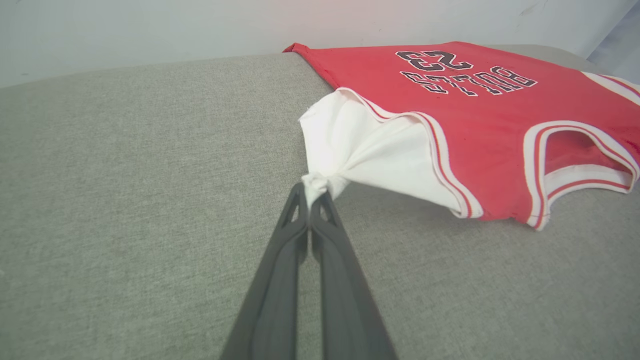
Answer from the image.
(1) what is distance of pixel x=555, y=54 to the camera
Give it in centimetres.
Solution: about 46.4 cm
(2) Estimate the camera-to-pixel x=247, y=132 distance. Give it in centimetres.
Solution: about 21.7 cm
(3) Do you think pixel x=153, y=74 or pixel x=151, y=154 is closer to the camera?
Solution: pixel x=151, y=154
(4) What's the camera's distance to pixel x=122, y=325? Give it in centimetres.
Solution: about 12.3 cm
